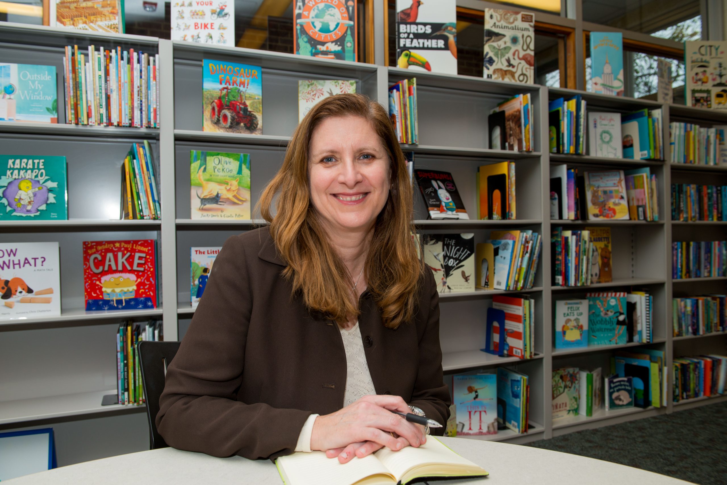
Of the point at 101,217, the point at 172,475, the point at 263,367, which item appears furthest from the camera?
the point at 101,217

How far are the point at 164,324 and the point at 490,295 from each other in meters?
2.05

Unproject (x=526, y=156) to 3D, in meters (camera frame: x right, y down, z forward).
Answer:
(1.04, -0.54, 2.77)

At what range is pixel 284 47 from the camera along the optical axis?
8.56ft

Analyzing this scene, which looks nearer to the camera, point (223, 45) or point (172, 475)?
point (172, 475)

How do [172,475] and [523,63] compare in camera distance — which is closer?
[172,475]

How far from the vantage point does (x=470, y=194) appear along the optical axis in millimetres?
2980

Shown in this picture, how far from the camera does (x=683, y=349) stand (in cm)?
358

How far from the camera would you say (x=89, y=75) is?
189cm

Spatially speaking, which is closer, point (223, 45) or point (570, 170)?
point (223, 45)

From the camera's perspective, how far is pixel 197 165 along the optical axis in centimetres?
213

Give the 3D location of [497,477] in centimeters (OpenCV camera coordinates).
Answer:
(24, 43, 80)

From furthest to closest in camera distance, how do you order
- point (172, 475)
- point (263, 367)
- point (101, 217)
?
point (101, 217) > point (263, 367) > point (172, 475)

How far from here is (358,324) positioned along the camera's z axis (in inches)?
46.8

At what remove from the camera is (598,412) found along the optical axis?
302 cm

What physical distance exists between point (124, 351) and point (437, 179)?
192 centimetres

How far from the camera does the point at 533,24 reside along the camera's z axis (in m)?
2.77

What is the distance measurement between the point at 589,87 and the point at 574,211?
0.97 metres

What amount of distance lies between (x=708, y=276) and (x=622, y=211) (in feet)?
3.70

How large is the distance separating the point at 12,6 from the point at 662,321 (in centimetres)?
442

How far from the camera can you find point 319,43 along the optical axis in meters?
2.34

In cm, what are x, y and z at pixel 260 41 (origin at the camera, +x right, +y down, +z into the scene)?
(-62, -120, 260)

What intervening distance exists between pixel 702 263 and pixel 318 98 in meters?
3.20
